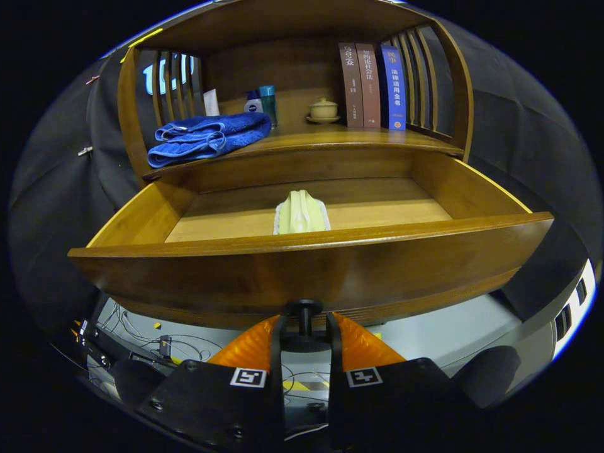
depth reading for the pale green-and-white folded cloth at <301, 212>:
24 centimeters
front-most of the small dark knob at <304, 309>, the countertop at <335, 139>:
The small dark knob
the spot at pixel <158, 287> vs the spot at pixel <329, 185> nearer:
The spot at pixel <158, 287>
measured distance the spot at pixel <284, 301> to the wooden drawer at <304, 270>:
4 centimeters
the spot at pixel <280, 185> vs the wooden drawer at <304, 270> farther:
The spot at pixel <280, 185>
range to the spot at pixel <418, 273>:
12 centimeters
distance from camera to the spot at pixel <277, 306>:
13 centimeters
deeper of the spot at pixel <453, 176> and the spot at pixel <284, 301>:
The spot at pixel <453, 176>
